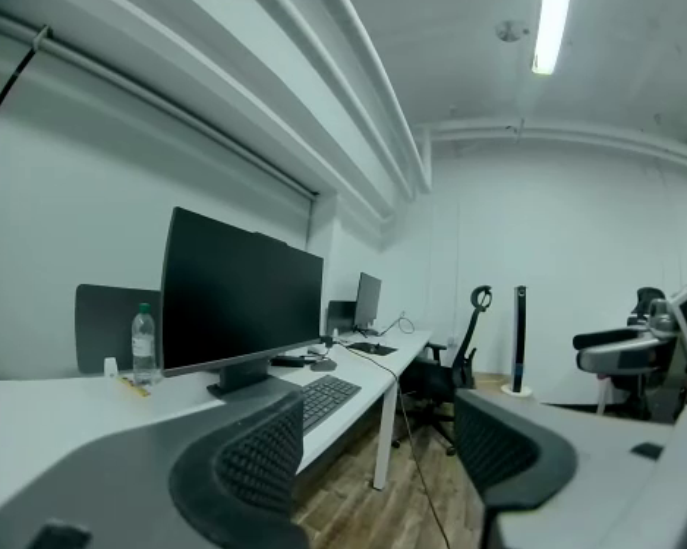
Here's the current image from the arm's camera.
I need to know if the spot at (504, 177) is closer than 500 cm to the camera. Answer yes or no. Yes.
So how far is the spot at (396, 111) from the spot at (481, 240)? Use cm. 161
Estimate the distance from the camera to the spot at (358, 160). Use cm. 164
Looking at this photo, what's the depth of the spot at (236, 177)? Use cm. 114
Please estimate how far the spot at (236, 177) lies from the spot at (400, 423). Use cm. 212
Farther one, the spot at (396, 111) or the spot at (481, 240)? spot at (481, 240)
